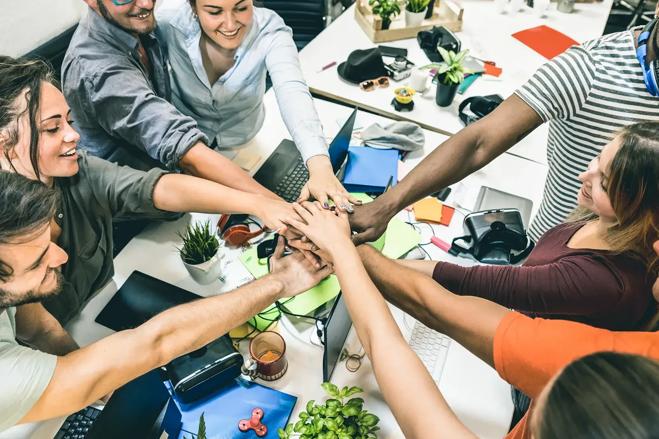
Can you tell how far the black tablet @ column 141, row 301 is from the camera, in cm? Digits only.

144.0

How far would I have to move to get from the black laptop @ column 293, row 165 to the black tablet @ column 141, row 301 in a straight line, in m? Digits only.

0.652

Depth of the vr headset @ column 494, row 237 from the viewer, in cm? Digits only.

157.7

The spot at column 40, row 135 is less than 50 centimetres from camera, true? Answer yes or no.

No

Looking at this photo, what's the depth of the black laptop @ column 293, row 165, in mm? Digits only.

1805

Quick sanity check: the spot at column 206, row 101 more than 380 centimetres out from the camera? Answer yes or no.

No

